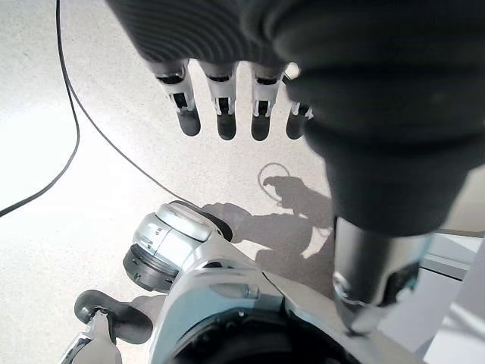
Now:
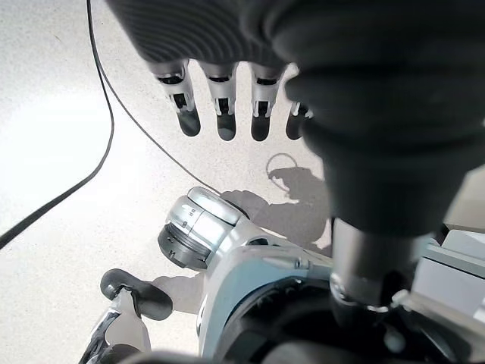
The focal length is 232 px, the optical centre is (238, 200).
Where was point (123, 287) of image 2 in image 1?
[98, 310]
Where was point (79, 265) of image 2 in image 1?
[50, 288]
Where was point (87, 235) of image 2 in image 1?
[58, 256]
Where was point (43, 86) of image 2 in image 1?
[11, 104]
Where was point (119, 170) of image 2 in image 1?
[92, 186]
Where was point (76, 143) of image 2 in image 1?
[46, 161]
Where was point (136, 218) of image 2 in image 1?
[112, 235]
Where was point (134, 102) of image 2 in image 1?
[107, 117]
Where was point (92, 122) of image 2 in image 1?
[63, 138]
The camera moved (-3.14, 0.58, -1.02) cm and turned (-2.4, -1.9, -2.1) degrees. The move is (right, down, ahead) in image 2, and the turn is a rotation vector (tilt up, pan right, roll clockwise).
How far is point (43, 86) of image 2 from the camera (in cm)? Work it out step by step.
Same point in image 1: (11, 104)
Lens distortion: small
Without the rotation = (11, 104) rotated by (2.4, 1.9, 2.1) degrees = (25, 88)
Disparity in x = 25 − 43 = -18 px
Pixels from centre = 25 − 238 = -213 px
Depth = (focal length × move right − pixels from centre × move ahead) / disparity = (232 × (-3.14) − (-213) × (-1.02)) / (-18) = (-728.48 − 217.26) / (-18) = -945.74 / (-18) = 52.5 cm
